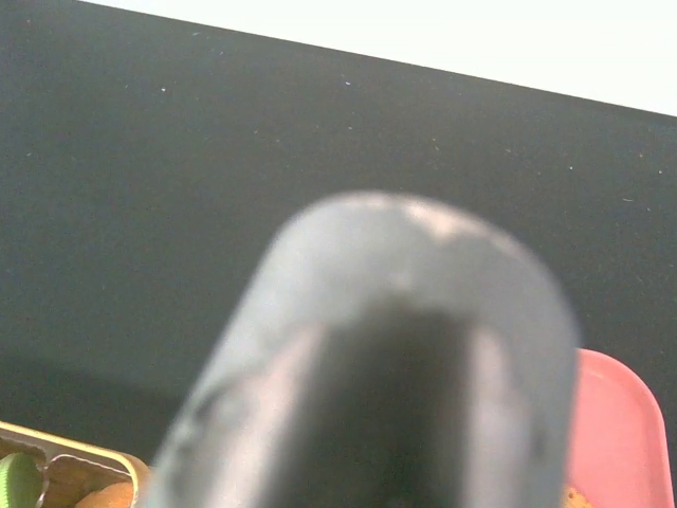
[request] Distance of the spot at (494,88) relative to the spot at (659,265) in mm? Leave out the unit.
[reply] 205
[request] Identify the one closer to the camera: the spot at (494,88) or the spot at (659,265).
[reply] spot at (659,265)
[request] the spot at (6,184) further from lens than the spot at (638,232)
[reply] Yes.
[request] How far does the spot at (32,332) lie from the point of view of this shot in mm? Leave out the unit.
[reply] 297
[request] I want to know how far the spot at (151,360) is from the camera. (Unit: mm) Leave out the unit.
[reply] 278
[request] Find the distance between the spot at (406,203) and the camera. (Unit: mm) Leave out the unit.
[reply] 329
